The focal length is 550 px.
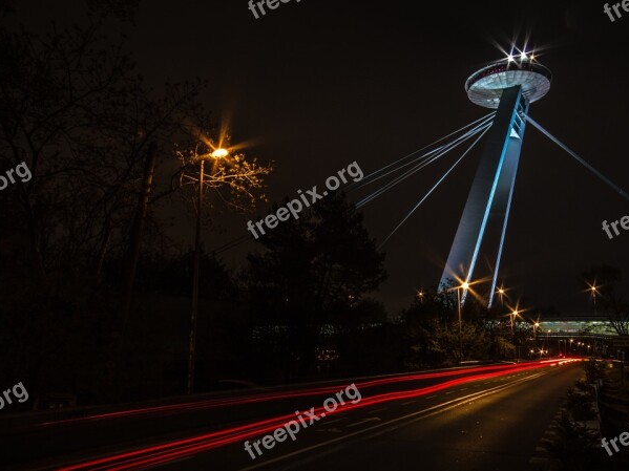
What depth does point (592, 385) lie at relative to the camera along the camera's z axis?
18.1 meters

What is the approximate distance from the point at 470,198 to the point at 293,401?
38138 millimetres

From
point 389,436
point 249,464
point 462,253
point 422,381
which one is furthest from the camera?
point 462,253

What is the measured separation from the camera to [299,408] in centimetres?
1557

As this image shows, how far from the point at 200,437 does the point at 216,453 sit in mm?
1916

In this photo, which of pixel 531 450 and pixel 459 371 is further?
pixel 459 371

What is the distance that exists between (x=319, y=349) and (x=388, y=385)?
1339 centimetres

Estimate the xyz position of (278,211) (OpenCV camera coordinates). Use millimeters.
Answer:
(-2070, -1403, 32238)

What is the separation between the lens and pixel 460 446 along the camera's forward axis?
411 inches

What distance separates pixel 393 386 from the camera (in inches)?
839

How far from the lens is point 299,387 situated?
61.2ft

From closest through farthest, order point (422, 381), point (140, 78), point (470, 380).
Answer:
point (140, 78)
point (422, 381)
point (470, 380)

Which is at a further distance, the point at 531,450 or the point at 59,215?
the point at 59,215

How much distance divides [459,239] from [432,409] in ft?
110

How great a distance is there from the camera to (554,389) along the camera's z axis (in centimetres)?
2516

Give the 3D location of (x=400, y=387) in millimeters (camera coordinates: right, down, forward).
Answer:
(3410, 6024, 21730)

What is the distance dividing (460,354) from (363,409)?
28105 millimetres

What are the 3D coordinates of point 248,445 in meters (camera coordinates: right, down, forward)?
(-1.25, 3.99, 10.53)

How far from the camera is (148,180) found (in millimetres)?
15032

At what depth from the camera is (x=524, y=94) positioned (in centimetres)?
6691

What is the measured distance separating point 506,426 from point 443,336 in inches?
1249

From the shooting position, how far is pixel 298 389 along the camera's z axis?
18244mm
